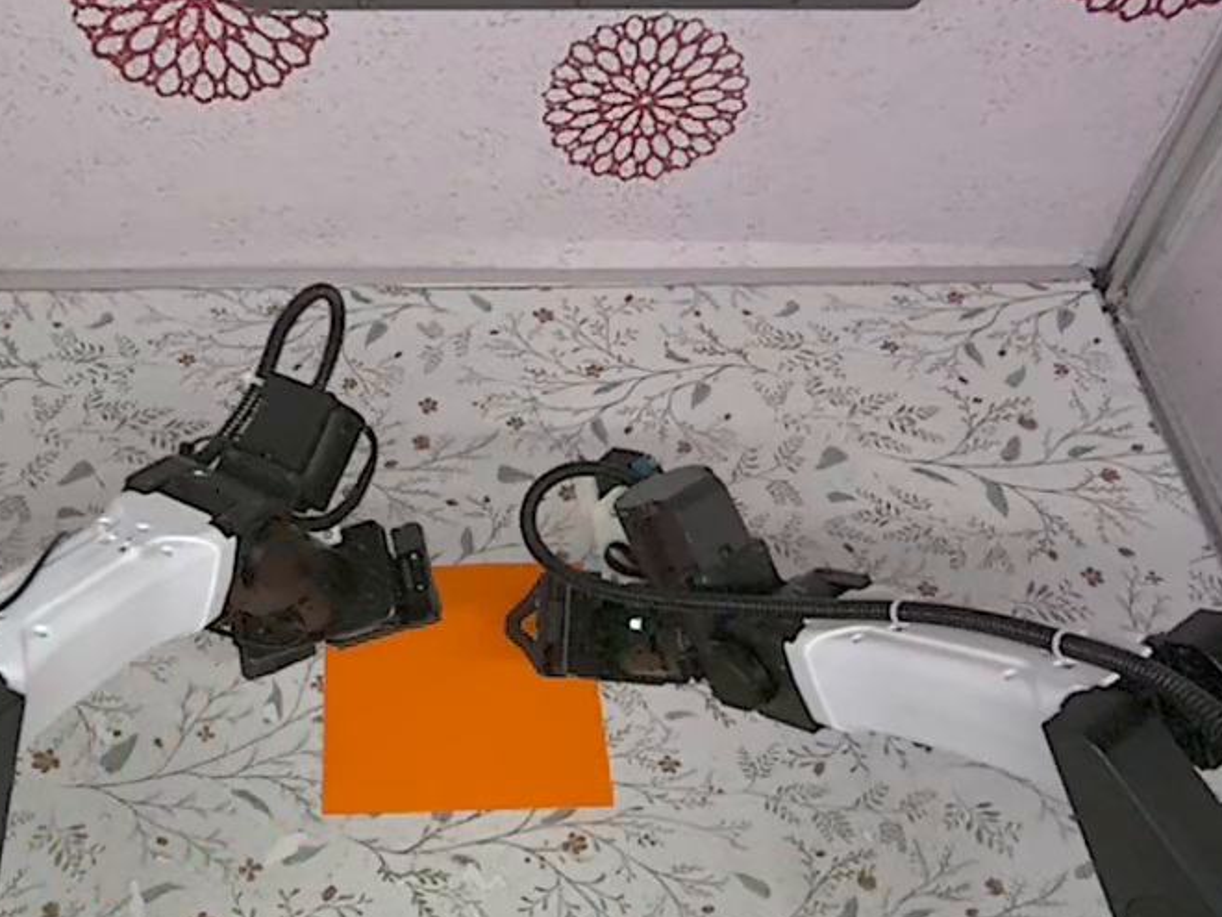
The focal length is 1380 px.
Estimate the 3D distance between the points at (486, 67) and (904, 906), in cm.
69.5
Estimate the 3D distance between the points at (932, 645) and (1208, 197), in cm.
77.2
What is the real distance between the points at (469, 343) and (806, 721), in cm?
56.8
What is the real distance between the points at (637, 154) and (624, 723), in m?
0.500
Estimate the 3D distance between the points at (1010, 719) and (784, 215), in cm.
75.4
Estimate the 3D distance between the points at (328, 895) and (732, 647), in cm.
33.8
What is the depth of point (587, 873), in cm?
89.7
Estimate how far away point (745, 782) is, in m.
0.941
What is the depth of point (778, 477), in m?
1.106
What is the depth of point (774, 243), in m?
1.274
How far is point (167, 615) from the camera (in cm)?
63.7
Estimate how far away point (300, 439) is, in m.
0.755
